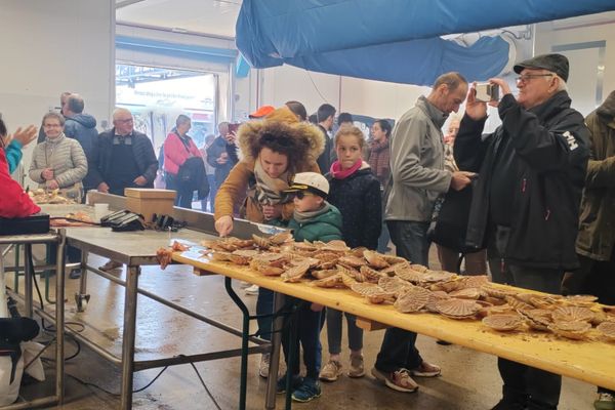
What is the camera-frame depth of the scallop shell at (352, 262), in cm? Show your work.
Opposite edges: (338, 259), (366, 263)
True size parallel to the image plane ≈ 8.6 cm
Size in pixels = √((366 − 338)² + (263 − 259)²) = 28 px
Focal length ≈ 680 px
Distance from the camera = focal length × true size / size in pixels = 680 × 8.6 / 28 = 208.9 cm
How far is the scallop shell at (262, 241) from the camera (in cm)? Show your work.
Opposite edges: (252, 239), (270, 243)
True size parallel to the image plane ≈ 6.8 cm
Size in pixels = √((270 − 252)² + (243 − 239)²) = 18 px
Distance from the camera = focal length × true size / size in pixels = 680 × 6.8 / 18 = 256.9 cm
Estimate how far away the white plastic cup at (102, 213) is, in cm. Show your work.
Opposite edges: (99, 203), (99, 222)
True size parallel to the image plane ≈ 10.2 cm
Size in pixels = 222 − 203 = 19 px
Distance from the camera = focal length × true size / size in pixels = 680 × 10.2 / 19 = 365.1 cm
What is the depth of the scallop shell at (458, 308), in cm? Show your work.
Opposite edges: (435, 305), (479, 311)
True size parallel to the image plane ≈ 10.4 cm
Size in pixels = √((479 − 435)² + (311 − 305)²) = 44 px
Distance from the camera = focal length × true size / size in pixels = 680 × 10.4 / 44 = 160.7 cm
